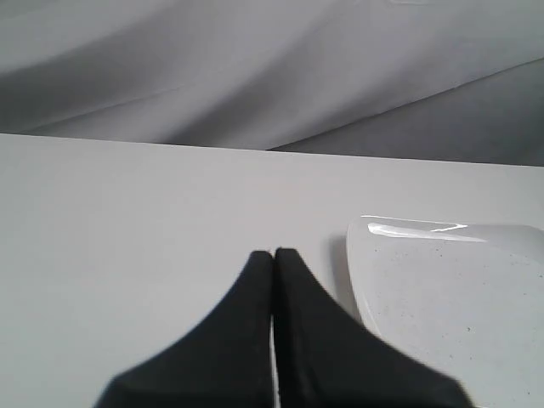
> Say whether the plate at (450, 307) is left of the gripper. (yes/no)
no
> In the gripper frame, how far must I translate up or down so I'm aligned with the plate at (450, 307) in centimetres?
down: 17.0 centimetres
